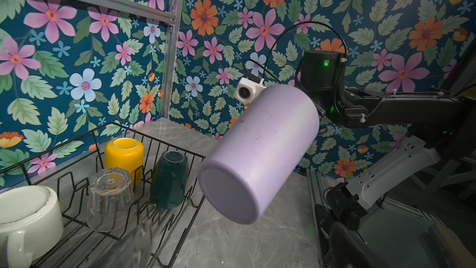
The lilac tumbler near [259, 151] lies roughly seven centimetres from the fingertips.
